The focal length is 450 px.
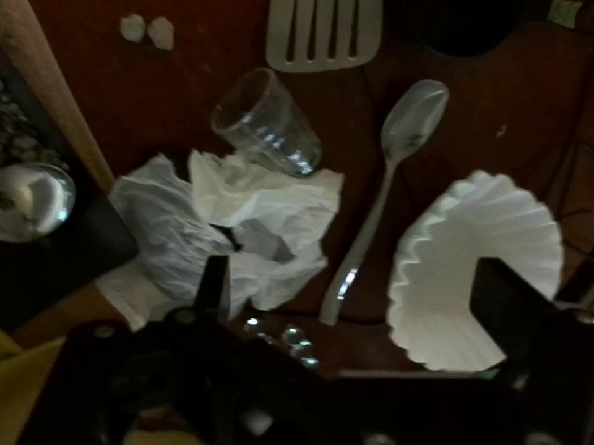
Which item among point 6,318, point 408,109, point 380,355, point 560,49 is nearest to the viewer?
point 6,318

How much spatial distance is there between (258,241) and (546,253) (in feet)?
0.759

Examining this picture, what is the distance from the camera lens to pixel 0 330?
29.3 centimetres

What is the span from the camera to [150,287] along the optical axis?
31.0cm

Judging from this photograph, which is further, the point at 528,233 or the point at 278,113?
the point at 528,233

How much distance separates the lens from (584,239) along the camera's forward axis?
45.4 cm

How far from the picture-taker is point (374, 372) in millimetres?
435

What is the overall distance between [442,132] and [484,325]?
244 mm

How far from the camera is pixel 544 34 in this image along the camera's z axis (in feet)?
1.201

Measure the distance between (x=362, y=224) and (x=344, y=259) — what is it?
0.033 m

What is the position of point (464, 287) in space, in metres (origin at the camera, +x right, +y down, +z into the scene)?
(0.146, 0.057, 0.410)

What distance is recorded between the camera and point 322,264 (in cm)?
35.4

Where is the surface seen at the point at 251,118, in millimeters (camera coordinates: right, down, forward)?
(-27, -62, 270)

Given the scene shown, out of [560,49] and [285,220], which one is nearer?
[285,220]

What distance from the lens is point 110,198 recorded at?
0.286 meters

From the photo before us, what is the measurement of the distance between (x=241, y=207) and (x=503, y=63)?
0.783ft

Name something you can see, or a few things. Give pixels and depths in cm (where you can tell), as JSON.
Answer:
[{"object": "white fluted bowl", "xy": [469, 264]}, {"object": "black bowl", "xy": [463, 25], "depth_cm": 32.9}, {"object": "tipped glass", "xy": [266, 123]}, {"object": "silver spoon", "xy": [26, 200], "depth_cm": 26.2}, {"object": "black tray", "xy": [78, 269], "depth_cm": 27.9}]

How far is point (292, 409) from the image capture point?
0.257 ft
